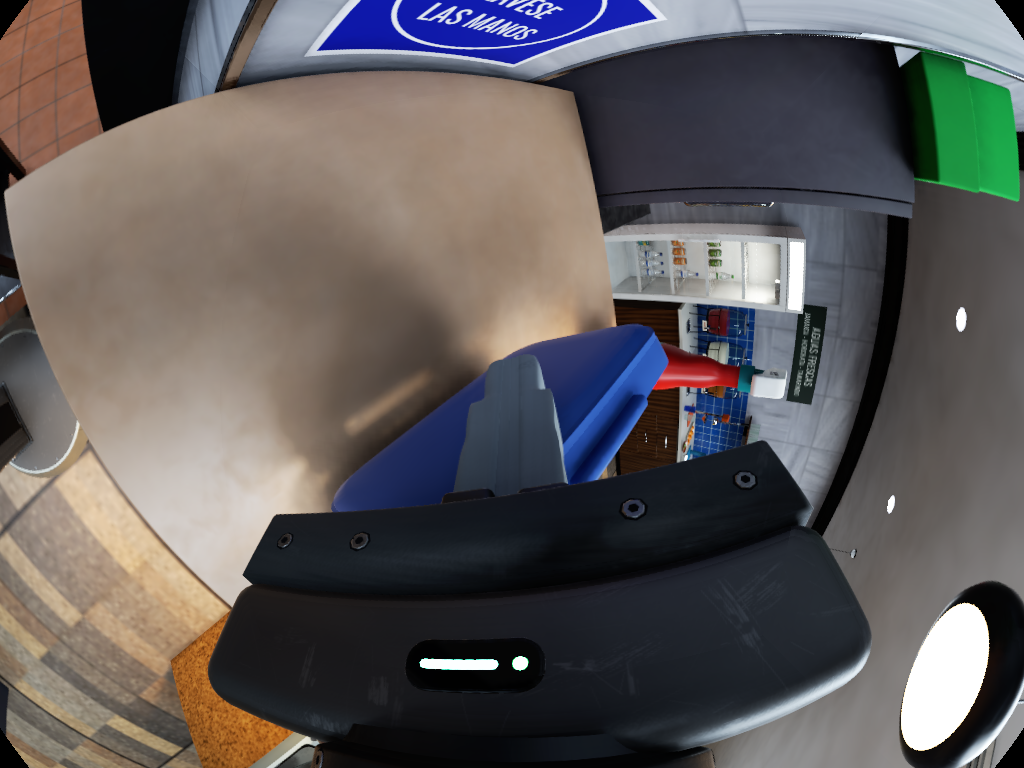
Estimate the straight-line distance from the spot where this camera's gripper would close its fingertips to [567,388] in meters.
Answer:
0.038

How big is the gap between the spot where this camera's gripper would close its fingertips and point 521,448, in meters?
0.060

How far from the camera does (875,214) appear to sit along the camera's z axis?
5.947 ft

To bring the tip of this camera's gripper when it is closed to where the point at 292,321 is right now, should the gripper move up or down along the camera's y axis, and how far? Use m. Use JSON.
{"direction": "up", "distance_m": 0.038}

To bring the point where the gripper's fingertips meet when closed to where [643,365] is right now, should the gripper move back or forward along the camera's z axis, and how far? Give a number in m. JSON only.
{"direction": "forward", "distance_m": 0.048}

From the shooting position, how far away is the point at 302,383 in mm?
220

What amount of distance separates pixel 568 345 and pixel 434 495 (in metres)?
0.145

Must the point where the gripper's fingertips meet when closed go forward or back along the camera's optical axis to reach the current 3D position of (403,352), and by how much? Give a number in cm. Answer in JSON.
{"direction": "forward", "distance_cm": 12.8}

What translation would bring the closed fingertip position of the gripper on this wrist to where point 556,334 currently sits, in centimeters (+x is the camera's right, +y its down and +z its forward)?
(5.1, -5.7, 28.8)

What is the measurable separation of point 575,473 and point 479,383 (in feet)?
0.410

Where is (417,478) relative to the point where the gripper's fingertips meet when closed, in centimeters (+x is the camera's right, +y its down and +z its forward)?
(-4.5, 4.5, 0.9)

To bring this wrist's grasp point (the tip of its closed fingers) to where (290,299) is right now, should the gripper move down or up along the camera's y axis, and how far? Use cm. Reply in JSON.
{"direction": "up", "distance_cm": 5.2}

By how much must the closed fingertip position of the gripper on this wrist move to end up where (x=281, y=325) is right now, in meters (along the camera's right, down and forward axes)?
(-0.148, -0.035, 0.050)

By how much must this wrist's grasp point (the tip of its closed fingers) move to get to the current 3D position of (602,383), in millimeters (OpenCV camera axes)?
(42, 2, 24)

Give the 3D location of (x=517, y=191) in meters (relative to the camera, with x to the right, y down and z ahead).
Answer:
(0.006, -0.199, 0.350)

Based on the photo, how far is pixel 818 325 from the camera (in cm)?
266.3

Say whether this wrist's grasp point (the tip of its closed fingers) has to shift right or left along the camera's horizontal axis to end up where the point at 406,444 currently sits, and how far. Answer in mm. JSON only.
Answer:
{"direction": "left", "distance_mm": 64}

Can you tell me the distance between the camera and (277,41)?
0.390ft

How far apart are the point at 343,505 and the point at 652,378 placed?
0.603ft

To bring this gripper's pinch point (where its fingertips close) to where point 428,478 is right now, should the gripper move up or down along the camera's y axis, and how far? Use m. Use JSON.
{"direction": "down", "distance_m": 0.044}
